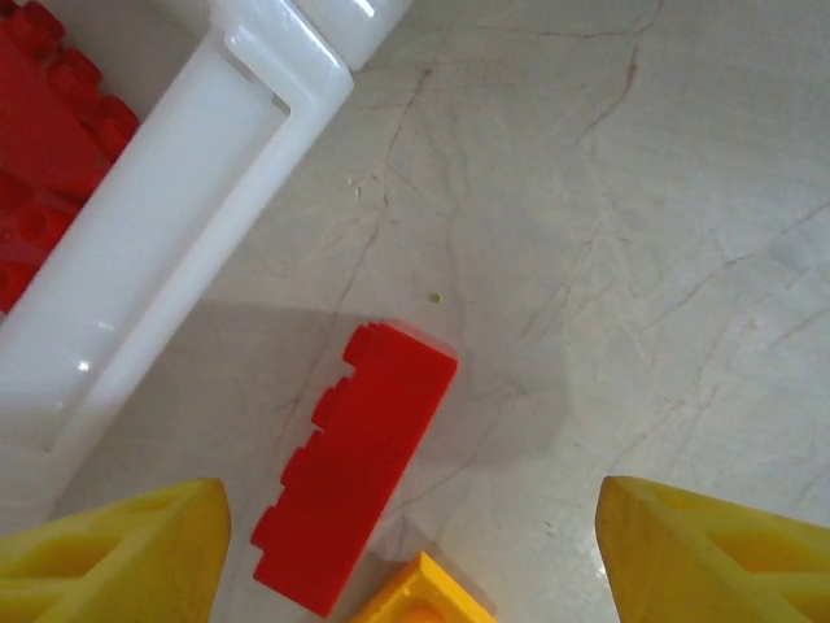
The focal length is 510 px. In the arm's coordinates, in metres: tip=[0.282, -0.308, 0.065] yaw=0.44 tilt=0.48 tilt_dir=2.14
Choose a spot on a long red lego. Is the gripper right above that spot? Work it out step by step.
Long red lego: pixel (372, 418)
Spot straight below the gripper: (421, 446)
Error right in the picture ≈ -0.009 m
Error up in the picture ≈ 0.013 m
Picture right, in the arm's axes = (cos(yaw), sin(yaw)) = (cos(0.44), sin(0.44)) = (0.905, 0.426)
Picture up, in the arm's axes = (-sin(yaw), cos(yaw)) = (-0.426, 0.905)
Move = error right * picture right + error up * picture up = -0.009 * (0.905, 0.426) + 0.013 * (-0.426, 0.905) = (-0.014, 0.008) m
Goal = tip + move = (0.282, -0.308) + (-0.014, 0.008) = (0.268, -0.300) m
Length of the move = sqrt((-0.014)^2 + 0.008^2) = 0.016 m
Lined up (within 0.02 m)? 0.016 < 0.02, so yes
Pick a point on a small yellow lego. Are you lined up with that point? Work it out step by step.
Small yellow lego: pixel (422, 596)
Spot straight below the gripper: (421, 446)
Error right in the picture ≈ 0.000 m
Error up in the picture ≈ -0.035 m
Picture right, in the arm's axes = (cos(yaw), sin(yaw)) = (cos(0.44), sin(0.44)) = (0.905, 0.426)
Picture up, in the arm's axes = (-sin(yaw), cos(yaw)) = (-0.426, 0.905)
Move = error right * picture right + error up * picture up = 0.000 * (0.905, 0.426) + (-0.035) * (-0.426, 0.905) = (0.015, -0.032) m
Goal = tip + move = (0.282, -0.308) + (0.015, -0.032) = (0.297, -0.340) m
Length of the move = sqrt(0.015^2 + (-0.032)^2) = 0.035 m
Lined up (within 0.02 m)? 0.035 >= 0.02, so no
